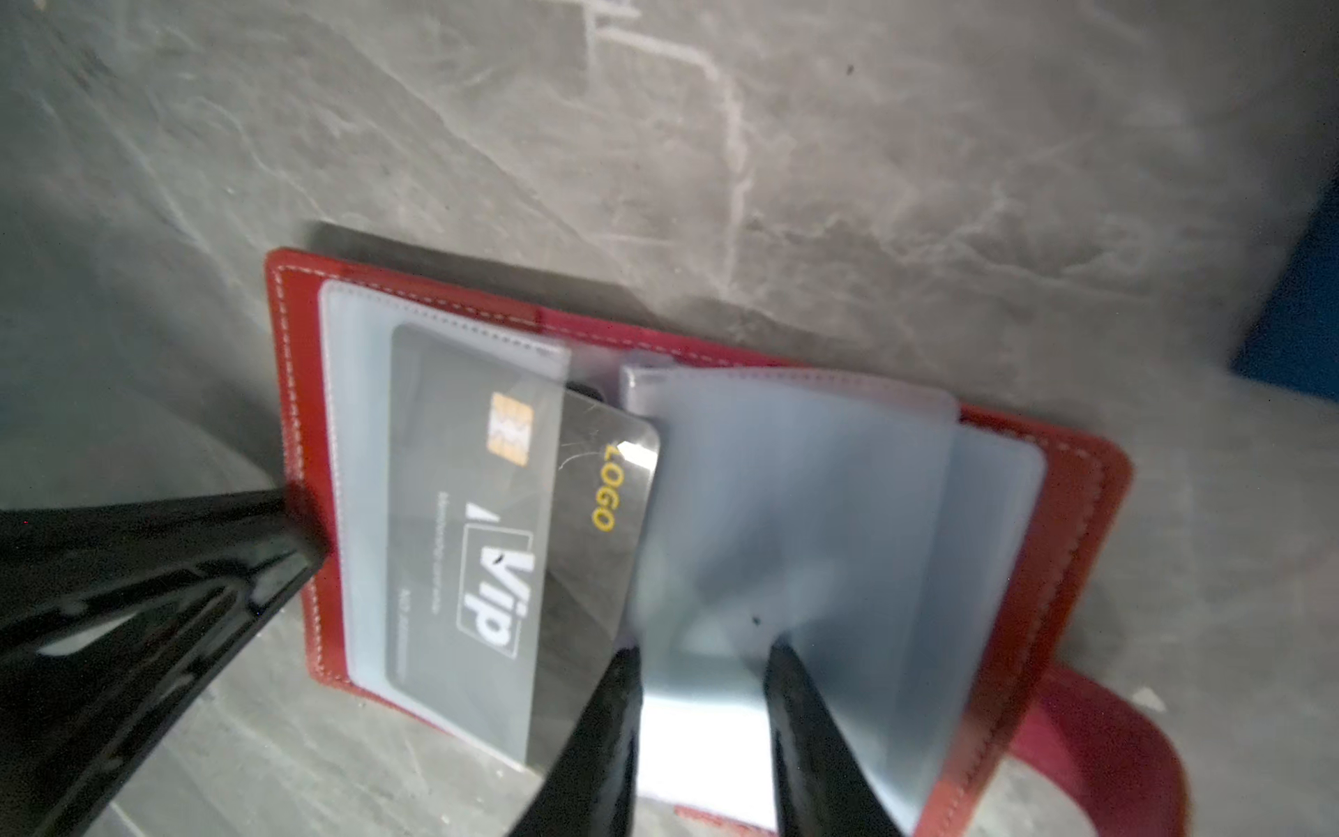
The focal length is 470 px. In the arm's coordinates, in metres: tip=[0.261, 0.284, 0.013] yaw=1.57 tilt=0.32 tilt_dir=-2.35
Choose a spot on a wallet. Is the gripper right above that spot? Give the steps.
Wallet: pixel (1039, 713)
Spot straight below the gripper: (695, 671)
Offset right in the picture ≈ 0.063 m
Offset up in the picture ≈ 0.001 m
Picture right, in the arm's axes = (cos(yaw), sin(yaw)) = (cos(1.57), sin(1.57)) = (0.001, 1.000)
Picture up, in the arm's axes = (-sin(yaw), cos(yaw)) = (-1.000, 0.001)
Move = offset right * picture right + offset up * picture up = 0.063 * (0.001, 1.000) + 0.001 * (-1.000, 0.001) = (-0.001, 0.063) m
Target = tip + move = (0.261, 0.284) + (-0.001, 0.063) = (0.260, 0.347) m
Distance to move = sqrt((-0.001)^2 + 0.063^2) = 0.063 m
Lined up (within 0.02 m)? 0.063 >= 0.02, so no
